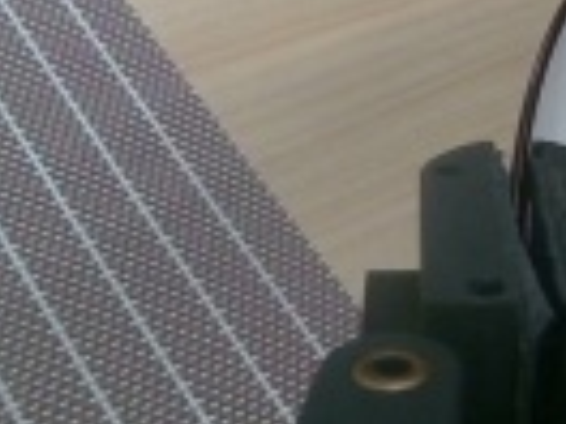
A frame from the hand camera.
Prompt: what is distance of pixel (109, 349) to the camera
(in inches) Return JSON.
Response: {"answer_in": 6.9}

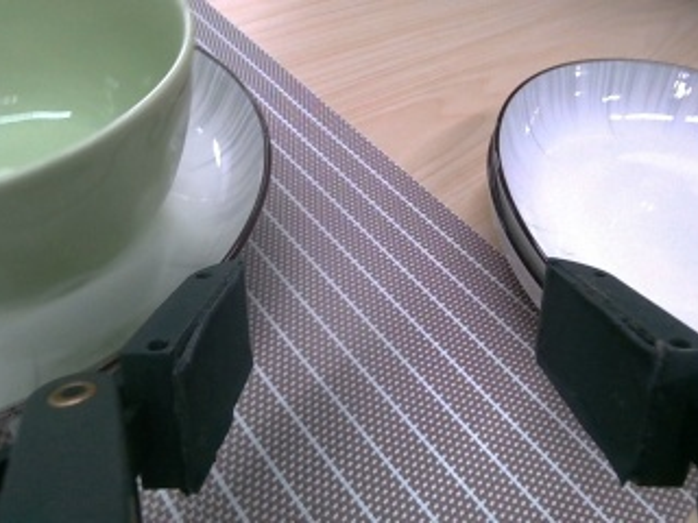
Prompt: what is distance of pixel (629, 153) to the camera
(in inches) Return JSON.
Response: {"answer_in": 8.4}

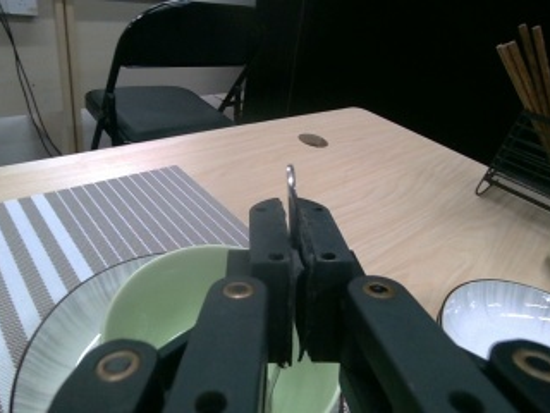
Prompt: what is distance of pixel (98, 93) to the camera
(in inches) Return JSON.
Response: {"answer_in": 44.9}

